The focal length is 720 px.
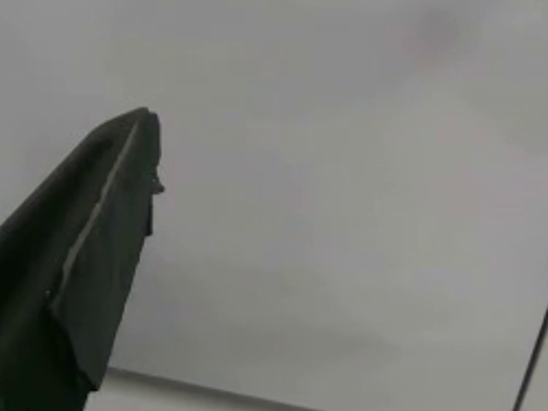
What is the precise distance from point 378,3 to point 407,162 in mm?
84

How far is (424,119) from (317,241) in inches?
4.57

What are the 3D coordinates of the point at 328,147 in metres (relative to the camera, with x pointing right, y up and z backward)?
(0.025, 0.026, -0.324)

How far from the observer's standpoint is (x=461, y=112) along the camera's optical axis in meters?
0.278

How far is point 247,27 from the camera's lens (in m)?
0.285

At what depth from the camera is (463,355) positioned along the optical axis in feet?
1.395

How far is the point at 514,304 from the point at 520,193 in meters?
0.090

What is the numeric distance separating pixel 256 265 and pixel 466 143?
172mm

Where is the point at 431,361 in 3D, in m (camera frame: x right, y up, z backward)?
(0.099, -0.098, -0.446)

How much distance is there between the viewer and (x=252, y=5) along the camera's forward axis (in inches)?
10.84

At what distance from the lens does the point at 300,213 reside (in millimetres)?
369

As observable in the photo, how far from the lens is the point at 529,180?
0.293 metres

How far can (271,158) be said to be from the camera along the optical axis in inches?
13.57

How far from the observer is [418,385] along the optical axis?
477 mm

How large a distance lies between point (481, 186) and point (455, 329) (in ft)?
0.423

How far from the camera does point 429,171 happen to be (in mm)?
311

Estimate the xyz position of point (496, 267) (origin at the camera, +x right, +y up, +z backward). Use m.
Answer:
(0.111, -0.031, -0.347)
